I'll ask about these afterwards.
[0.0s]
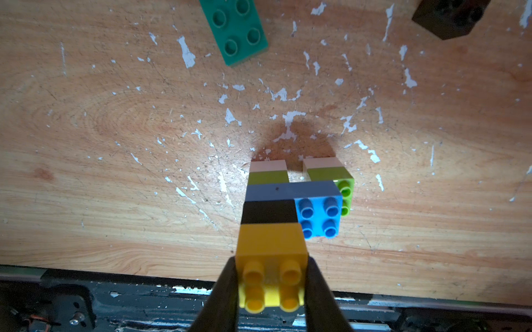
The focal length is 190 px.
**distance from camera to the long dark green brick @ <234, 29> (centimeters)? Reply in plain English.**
I'd estimate 12.1 cm.

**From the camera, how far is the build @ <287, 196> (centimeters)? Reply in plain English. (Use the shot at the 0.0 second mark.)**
The camera is 12.1 cm from the build @ <287, 196>.

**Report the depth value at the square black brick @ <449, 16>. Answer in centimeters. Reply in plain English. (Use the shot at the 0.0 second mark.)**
I'd estimate 12.1 cm.

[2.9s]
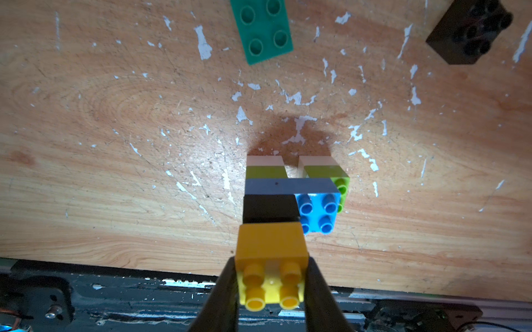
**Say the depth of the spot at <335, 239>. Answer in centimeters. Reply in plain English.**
Estimated at 22.1 cm.

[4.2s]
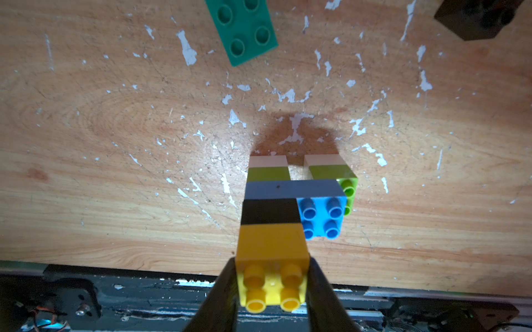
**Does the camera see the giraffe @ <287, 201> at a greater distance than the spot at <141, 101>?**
no

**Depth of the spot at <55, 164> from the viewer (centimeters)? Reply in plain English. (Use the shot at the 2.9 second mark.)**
It's about 15.7 cm away.

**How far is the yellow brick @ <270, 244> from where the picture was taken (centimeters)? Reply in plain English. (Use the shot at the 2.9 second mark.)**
Its depth is about 8.4 cm.

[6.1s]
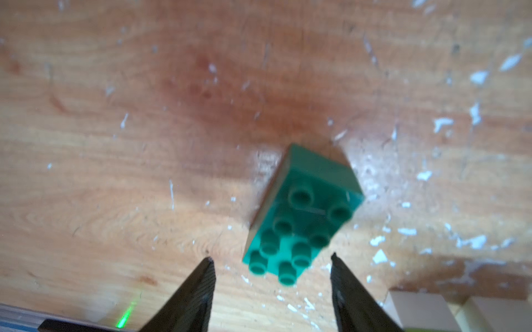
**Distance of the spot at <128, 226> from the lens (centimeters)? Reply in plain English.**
The spot at <128, 226> sits about 12.8 cm away.

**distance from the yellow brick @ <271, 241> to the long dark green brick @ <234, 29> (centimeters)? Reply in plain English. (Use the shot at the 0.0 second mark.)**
It comes to 12.3 cm.

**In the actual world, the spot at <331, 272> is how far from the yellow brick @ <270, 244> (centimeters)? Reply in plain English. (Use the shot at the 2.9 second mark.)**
They're about 20.5 cm apart.

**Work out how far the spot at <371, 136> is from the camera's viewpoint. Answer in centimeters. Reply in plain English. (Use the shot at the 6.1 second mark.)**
Somewhere near 7.8 cm.

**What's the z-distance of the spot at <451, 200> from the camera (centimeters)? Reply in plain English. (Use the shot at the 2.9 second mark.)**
The spot at <451, 200> sits about 21.2 cm away.

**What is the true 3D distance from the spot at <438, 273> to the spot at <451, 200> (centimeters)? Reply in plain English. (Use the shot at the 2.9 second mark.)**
roughly 12.3 cm

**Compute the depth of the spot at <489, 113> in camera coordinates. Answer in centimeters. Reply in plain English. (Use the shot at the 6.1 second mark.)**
It's roughly 6.9 cm from the lens.

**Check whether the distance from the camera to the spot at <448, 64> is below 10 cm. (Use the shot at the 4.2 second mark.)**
no

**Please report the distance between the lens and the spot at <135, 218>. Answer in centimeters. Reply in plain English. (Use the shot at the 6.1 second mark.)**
That's 12.2 cm.

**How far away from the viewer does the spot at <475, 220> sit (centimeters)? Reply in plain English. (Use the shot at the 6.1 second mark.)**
Close to 9.2 cm.

